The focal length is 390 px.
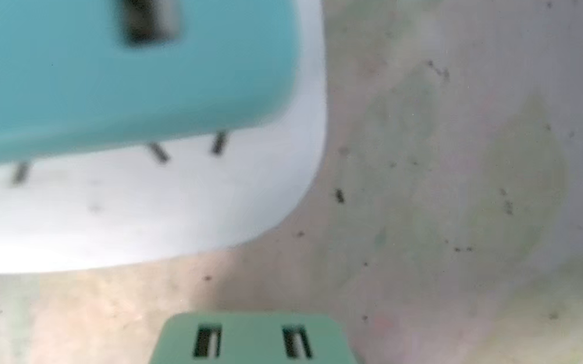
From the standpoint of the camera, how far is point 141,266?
0.111 m

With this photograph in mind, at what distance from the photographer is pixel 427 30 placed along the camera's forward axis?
0.103m

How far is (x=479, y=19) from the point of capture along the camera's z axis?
0.338 feet

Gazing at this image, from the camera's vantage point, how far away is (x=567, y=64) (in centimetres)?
10.6

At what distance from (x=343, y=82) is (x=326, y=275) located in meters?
0.049

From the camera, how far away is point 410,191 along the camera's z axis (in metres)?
0.109

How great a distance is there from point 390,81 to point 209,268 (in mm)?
69

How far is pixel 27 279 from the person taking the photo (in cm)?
11.0

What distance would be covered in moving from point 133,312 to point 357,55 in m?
0.093

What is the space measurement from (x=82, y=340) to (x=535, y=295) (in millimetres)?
131

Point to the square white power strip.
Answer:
[99, 215]

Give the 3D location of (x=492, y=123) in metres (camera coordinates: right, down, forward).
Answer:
(0.050, -0.014, 0.107)

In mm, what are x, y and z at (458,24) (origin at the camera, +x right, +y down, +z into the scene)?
(40, -36, 103)

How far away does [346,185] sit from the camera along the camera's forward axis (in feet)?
0.355

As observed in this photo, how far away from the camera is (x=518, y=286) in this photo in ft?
0.377
